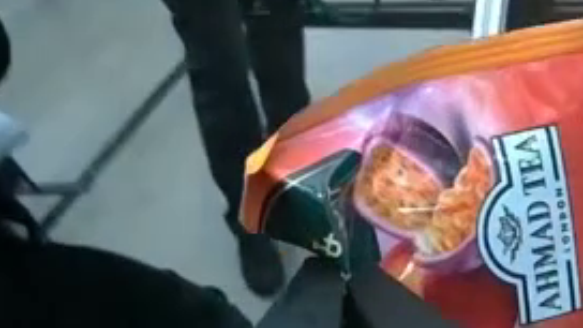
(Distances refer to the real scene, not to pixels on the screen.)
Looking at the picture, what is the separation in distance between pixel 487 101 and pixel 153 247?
5.838ft

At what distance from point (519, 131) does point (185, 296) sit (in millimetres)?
874

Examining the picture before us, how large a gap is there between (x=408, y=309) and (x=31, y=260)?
85.5cm

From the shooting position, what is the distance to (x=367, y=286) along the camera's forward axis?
0.310 feet

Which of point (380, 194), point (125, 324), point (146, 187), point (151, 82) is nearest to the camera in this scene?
point (380, 194)

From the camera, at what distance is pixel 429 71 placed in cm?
11.2

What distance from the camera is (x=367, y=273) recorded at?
9.9 centimetres

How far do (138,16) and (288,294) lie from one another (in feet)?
9.564

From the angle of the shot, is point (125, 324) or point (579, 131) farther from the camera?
point (125, 324)

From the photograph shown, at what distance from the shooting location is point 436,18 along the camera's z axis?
1.999 ft

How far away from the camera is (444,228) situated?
0.111 meters

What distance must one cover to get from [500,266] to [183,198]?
1.856 meters

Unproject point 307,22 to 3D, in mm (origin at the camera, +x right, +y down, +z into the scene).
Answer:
(15, -139, 686)

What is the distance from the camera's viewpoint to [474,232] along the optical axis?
0.112 m

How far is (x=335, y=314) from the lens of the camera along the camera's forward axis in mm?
84

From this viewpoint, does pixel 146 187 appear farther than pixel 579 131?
Yes

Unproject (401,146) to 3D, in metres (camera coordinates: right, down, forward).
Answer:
(0.017, -0.003, 0.110)

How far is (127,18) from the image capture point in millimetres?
2878

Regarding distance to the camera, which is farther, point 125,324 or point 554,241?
point 125,324

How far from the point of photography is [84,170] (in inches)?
85.69

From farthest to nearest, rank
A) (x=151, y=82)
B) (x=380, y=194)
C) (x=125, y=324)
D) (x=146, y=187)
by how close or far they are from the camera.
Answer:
(x=151, y=82) > (x=146, y=187) > (x=125, y=324) > (x=380, y=194)

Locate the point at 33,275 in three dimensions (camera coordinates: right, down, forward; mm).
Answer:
(-321, 138, 851)
